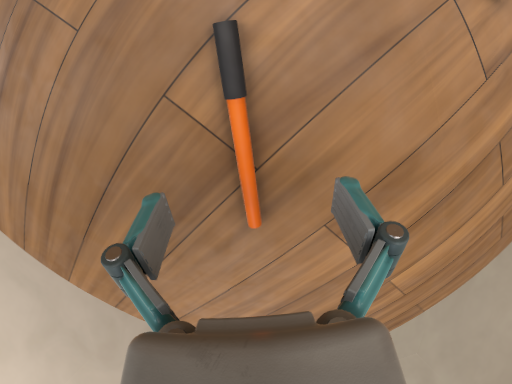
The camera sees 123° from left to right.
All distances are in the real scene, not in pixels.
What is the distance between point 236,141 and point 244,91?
0.035 metres

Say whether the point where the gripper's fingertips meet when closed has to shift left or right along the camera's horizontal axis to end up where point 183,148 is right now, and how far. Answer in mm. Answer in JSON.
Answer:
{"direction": "left", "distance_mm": 52}

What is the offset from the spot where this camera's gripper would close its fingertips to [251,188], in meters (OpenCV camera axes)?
(-0.001, -0.008, 0.045)

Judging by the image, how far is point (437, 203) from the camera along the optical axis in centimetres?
21.7

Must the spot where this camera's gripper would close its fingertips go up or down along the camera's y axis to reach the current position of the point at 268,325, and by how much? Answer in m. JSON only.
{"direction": "down", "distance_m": 0.030}

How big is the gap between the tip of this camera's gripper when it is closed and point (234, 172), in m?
0.055

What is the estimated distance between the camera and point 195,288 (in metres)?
0.276

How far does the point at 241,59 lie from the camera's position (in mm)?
131

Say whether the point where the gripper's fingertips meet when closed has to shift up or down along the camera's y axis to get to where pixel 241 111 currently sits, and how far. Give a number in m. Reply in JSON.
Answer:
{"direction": "up", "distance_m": 0.057}

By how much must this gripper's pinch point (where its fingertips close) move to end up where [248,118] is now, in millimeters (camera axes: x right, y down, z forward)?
(-2, -57, 25)

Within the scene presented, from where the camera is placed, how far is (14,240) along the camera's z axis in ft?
0.749

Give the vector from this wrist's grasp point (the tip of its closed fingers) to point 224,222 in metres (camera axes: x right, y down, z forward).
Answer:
(-0.026, 0.022, 0.078)

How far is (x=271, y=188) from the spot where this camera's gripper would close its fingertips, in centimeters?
6.2

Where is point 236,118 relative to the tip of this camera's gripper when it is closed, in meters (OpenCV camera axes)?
(-0.010, -0.053, 0.013)

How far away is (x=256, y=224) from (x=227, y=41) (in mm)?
143

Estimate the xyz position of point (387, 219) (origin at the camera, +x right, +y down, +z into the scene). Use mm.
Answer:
(139, 29, 224)

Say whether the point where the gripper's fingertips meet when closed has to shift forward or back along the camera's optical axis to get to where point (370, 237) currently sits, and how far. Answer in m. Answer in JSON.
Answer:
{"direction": "back", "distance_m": 0.041}

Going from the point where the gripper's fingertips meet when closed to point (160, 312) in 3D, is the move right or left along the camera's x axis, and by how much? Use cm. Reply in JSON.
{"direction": "left", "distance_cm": 3.0}

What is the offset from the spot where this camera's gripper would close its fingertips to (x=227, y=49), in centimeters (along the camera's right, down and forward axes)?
(-1.4, -8.9, -1.4)
